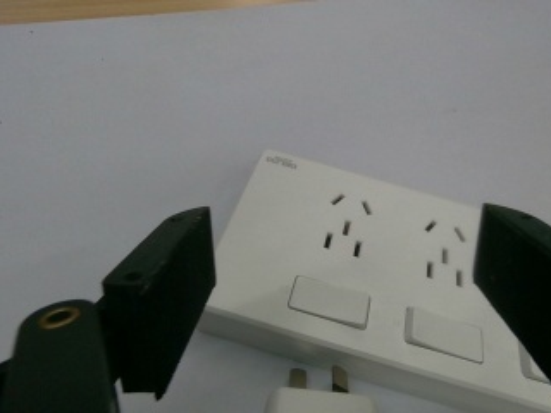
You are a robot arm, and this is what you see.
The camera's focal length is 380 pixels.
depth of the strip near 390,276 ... 14.7 cm
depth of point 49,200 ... 18.7 cm
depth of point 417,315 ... 13.5 cm
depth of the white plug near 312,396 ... 11.2 cm
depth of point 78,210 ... 18.5 cm
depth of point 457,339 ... 13.1 cm
